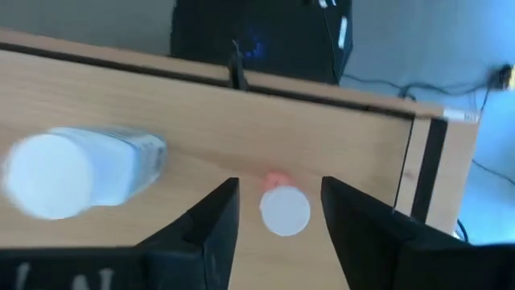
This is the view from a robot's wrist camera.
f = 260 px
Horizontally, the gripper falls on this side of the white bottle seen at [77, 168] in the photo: right
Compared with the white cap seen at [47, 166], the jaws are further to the right in the image.
